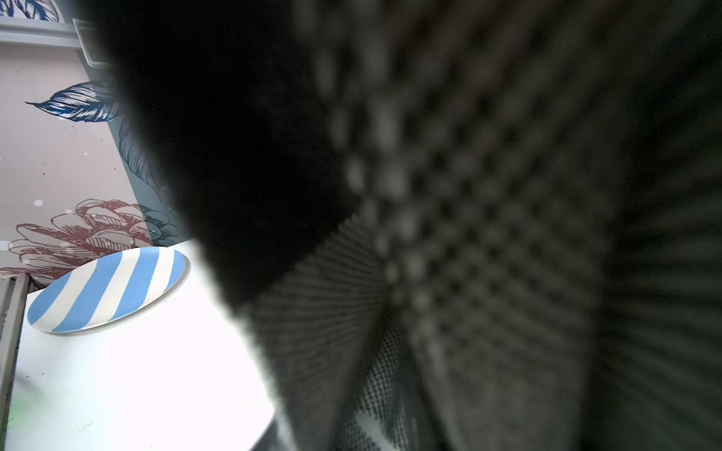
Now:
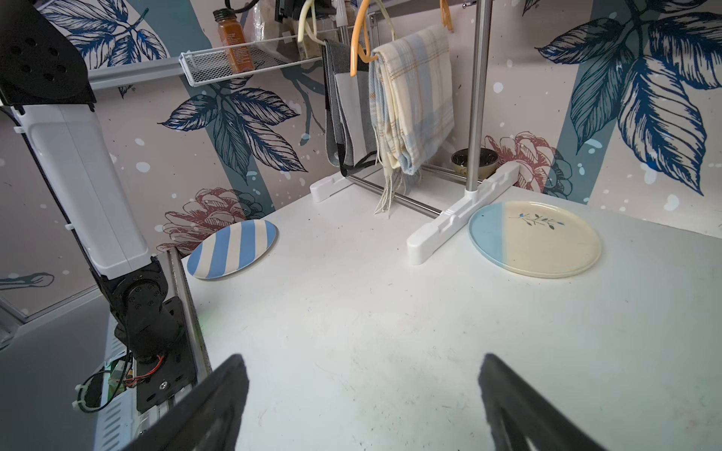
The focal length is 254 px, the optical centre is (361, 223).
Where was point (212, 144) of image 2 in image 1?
[115, 144]
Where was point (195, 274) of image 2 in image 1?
[37, 322]
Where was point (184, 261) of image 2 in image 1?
[31, 298]
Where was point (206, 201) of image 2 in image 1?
[92, 215]
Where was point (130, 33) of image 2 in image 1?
out of view
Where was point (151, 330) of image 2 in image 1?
moved
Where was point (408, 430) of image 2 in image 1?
out of view
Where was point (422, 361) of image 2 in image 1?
out of view
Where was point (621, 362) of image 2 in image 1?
out of view
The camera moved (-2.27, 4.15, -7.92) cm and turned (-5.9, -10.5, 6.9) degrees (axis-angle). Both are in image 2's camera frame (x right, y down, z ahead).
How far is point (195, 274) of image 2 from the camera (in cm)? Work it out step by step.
Match in image 1: (37, 322)
Lens distortion: small
With the camera's turn undone = (37, 322) rotated by (5.9, 10.5, -6.9) degrees = (154, 307)
Parallax in x = 154 - 195 = -41 px
Pixels from centre = 154 - 361 = -207 px
Depth = (focal length * move right - pixels from centre * move ahead) / parallax = (254 * (-2.27) - (-207) * (-7.92)) / (-41) = (-576.58 - 1639.44) / (-41) = -2216.02 / (-41) = 54.0 cm
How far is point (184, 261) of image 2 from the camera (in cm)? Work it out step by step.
Match in image 1: (31, 298)
Lens distortion: small
With the camera's turn undone = (31, 298) rotated by (5.9, 10.5, -6.9) degrees = (146, 288)
Parallax in x = 146 - 184 = -38 px
Pixels from centre = 146 - 361 = -215 px
Depth = (focal length * move right - pixels from centre * move ahead) / parallax = (254 * (-2.27) - (-215) * (-7.92)) / (-38) = (-576.58 - 1702.8) / (-38) = -2279.38 / (-38) = 60.0 cm
